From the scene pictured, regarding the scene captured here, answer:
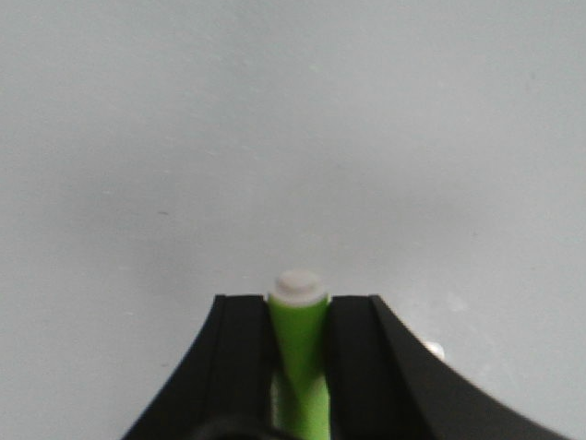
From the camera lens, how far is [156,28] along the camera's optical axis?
0.161 m

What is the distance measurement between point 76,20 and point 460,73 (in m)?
0.137

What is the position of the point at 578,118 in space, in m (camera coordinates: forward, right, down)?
(0.160, 0.100, -0.035)

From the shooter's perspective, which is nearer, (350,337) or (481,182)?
(350,337)

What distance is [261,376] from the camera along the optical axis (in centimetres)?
8.7

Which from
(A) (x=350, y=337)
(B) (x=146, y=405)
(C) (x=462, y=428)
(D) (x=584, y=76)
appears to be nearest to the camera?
(C) (x=462, y=428)

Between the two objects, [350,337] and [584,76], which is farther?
[584,76]

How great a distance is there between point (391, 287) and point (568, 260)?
0.063 metres

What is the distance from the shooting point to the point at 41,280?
17.5cm

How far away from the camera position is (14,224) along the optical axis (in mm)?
173

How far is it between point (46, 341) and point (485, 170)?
0.580 feet

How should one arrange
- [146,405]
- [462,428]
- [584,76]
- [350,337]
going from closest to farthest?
1. [462,428]
2. [350,337]
3. [584,76]
4. [146,405]

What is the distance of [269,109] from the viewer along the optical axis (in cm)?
16.4

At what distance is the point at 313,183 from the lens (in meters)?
0.166

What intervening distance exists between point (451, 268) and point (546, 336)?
4.2 centimetres

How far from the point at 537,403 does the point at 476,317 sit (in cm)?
4.0

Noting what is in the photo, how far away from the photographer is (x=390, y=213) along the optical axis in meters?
0.166

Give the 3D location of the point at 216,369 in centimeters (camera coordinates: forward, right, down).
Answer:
(8.5, -1.4, 2.8)

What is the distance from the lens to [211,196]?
168mm

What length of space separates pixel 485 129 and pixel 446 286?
0.058 metres

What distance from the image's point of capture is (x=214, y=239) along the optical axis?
0.170 meters

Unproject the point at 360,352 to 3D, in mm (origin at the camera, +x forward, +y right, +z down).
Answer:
(92, 13, 27)
